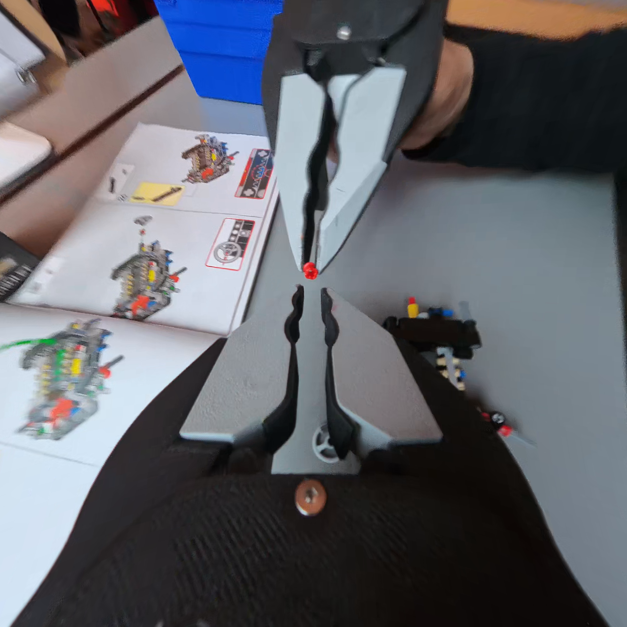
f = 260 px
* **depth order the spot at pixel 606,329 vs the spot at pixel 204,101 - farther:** The spot at pixel 204,101.
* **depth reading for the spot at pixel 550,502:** 0.16 m.
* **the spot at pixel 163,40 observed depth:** 0.45 m.
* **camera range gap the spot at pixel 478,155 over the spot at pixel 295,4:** 0.10 m.
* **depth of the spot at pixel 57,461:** 0.16 m.
